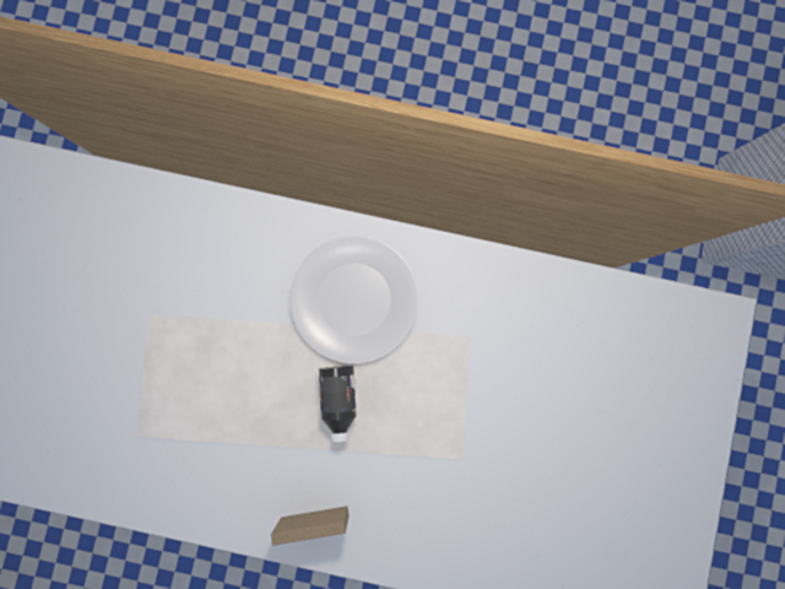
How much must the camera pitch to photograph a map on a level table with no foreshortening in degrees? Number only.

4

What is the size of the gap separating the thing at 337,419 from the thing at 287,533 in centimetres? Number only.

12

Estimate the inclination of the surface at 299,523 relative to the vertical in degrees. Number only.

0

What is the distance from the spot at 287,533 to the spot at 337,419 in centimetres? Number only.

20

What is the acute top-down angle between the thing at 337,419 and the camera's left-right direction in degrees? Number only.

87

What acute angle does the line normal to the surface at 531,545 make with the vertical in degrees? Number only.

0

